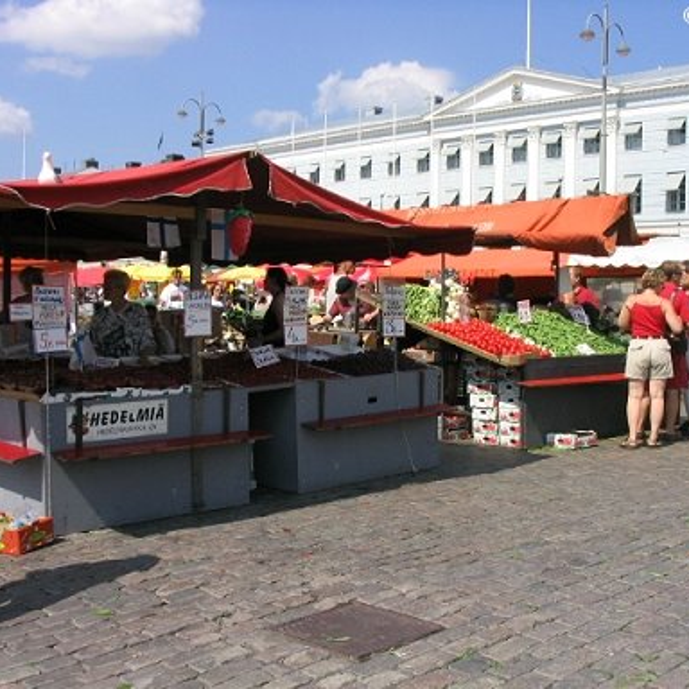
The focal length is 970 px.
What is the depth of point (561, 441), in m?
10.336
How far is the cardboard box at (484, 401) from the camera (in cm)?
1053.9
